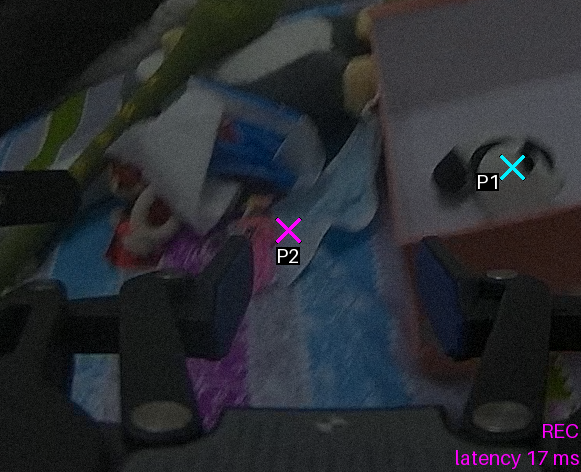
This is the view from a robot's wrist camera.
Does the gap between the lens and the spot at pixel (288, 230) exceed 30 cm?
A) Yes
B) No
A
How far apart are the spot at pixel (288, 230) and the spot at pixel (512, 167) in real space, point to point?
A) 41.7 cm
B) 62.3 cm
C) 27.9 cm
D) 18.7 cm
D
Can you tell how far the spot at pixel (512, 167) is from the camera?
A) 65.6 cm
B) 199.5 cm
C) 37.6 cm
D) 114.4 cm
C
